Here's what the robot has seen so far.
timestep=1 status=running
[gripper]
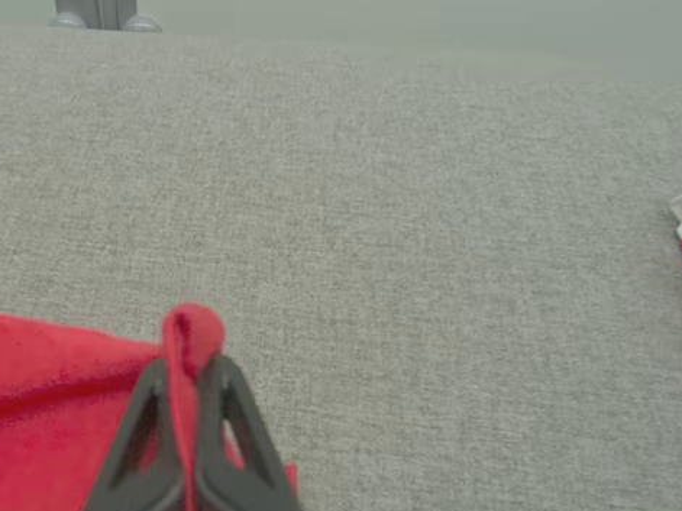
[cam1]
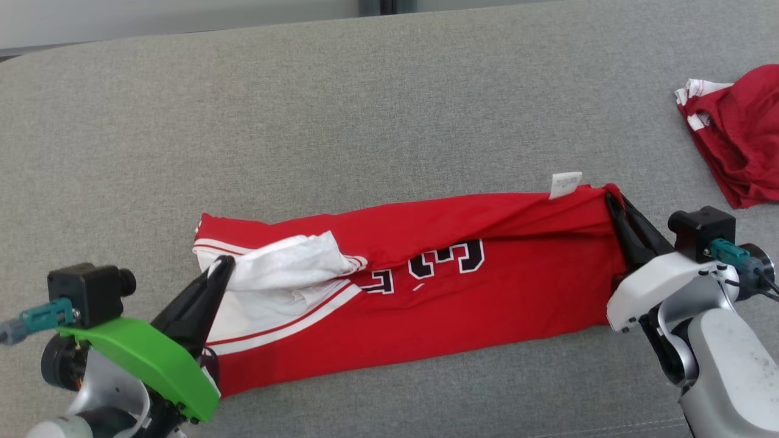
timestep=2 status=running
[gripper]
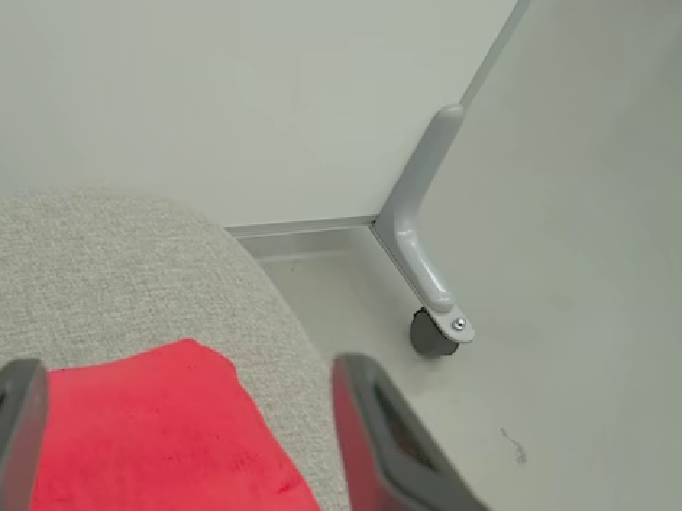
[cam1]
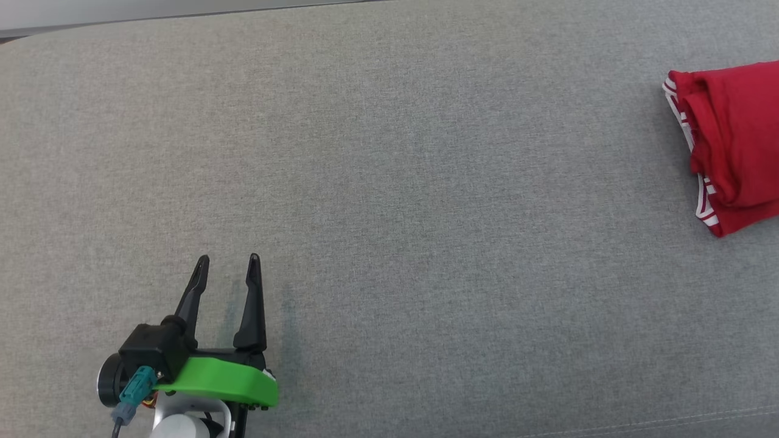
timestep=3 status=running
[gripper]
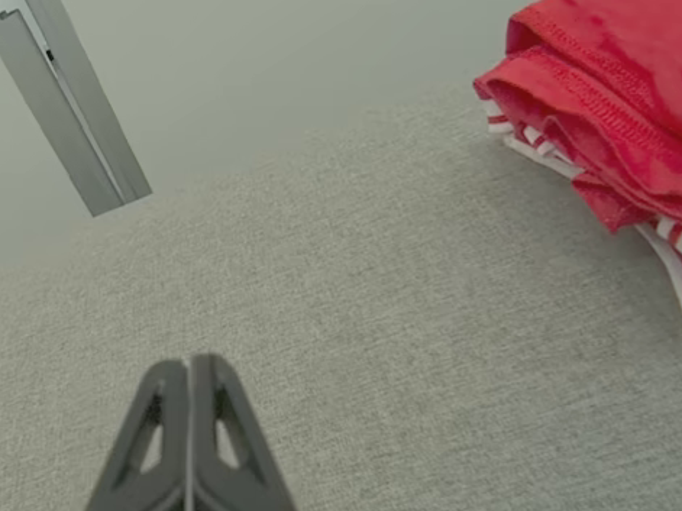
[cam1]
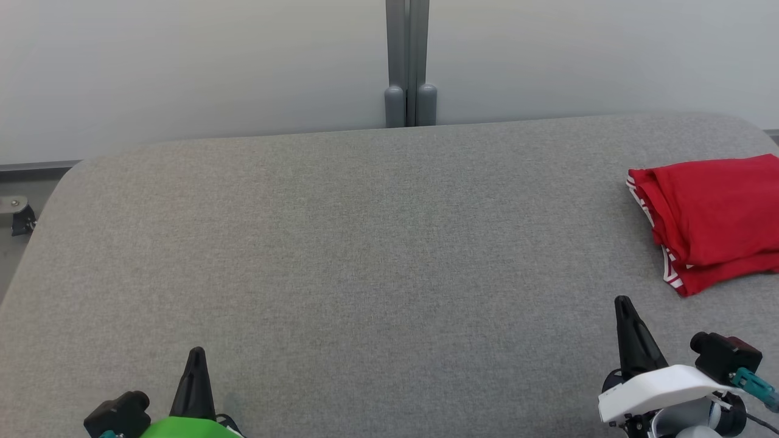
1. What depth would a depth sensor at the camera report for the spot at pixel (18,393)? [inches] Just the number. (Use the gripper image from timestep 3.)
11.7
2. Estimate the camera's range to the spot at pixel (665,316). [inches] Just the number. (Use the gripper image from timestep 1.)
9.3
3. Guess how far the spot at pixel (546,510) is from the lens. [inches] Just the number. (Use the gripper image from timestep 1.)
7.1
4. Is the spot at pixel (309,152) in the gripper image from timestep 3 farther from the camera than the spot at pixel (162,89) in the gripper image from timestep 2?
no
